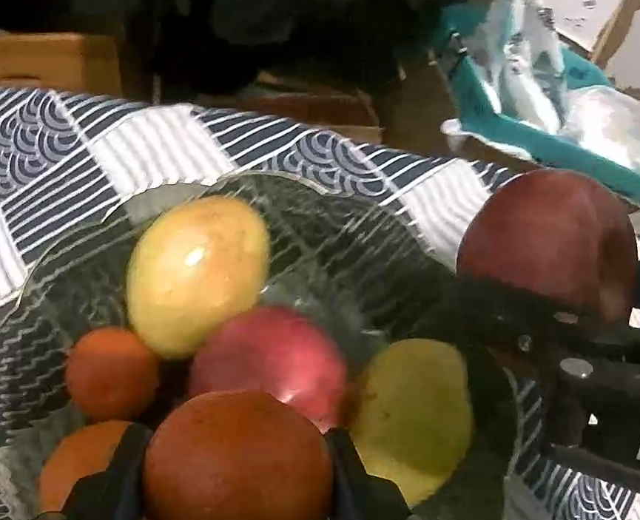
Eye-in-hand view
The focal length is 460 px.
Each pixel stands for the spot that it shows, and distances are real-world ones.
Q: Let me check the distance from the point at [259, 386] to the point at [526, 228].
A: ~10.7 cm
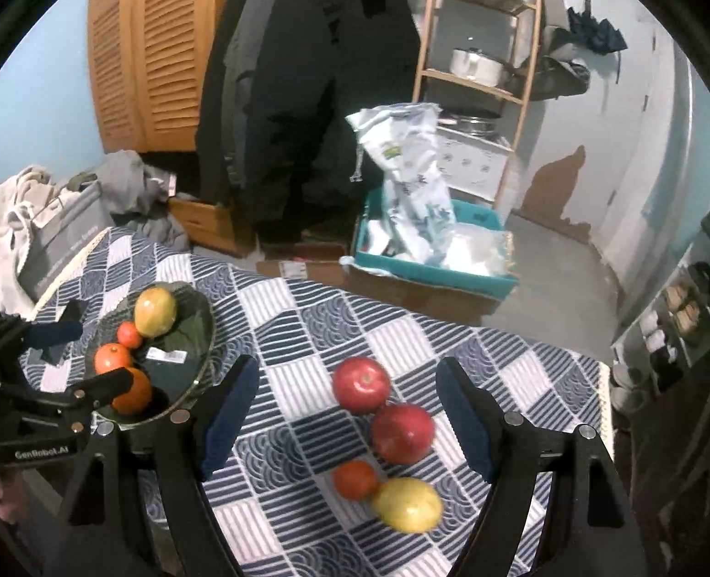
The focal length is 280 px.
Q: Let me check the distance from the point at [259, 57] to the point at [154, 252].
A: ~45.8 cm
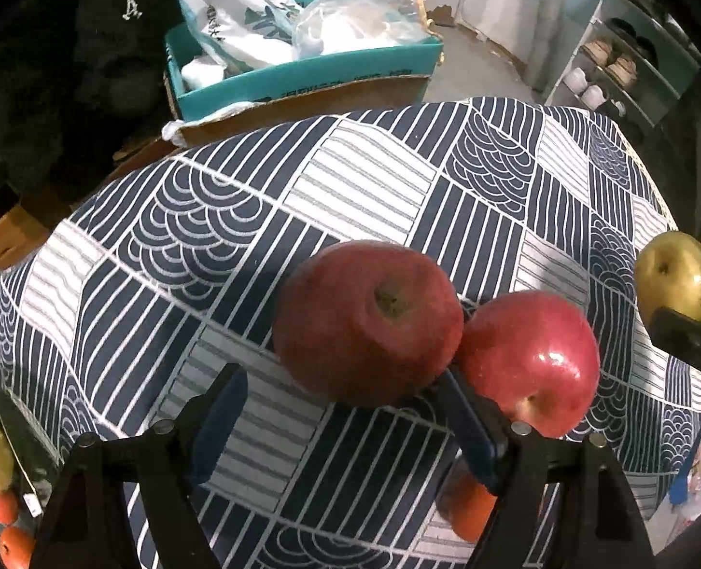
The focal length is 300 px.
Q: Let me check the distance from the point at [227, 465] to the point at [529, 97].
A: ~147.3 cm
